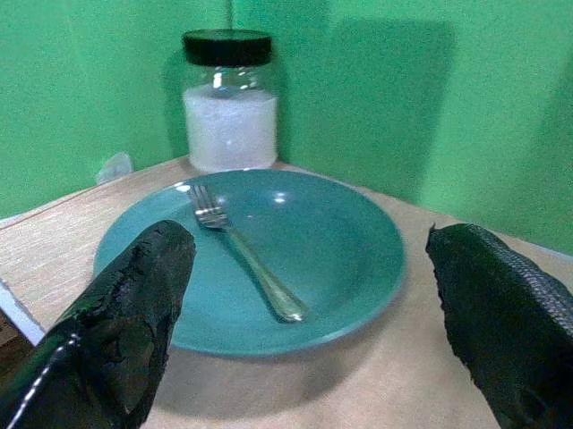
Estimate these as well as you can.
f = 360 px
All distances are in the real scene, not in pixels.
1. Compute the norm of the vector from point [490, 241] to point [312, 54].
0.354m
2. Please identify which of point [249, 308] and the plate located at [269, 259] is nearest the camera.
point [249, 308]
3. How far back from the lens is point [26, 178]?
0.344m
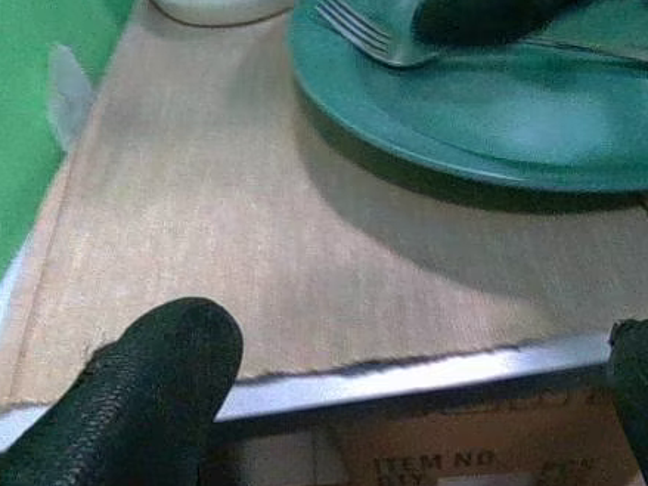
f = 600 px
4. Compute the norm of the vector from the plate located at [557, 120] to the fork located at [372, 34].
0.092m
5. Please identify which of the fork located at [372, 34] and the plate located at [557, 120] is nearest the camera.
the plate
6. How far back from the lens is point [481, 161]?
0.187m
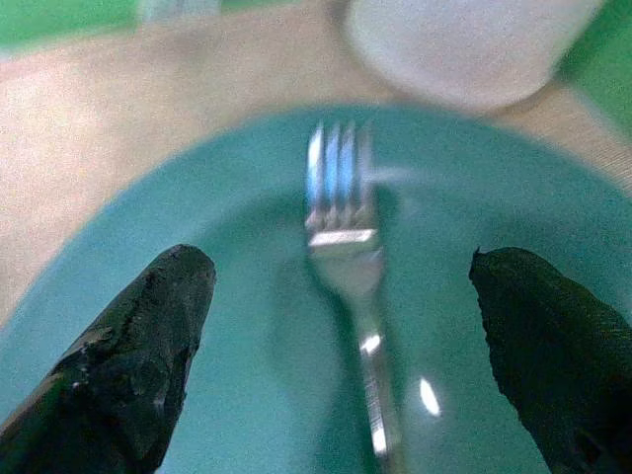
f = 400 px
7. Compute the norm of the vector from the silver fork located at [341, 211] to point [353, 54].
0.094m
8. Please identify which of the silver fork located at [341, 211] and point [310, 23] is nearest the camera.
the silver fork located at [341, 211]
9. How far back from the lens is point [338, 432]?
0.111m
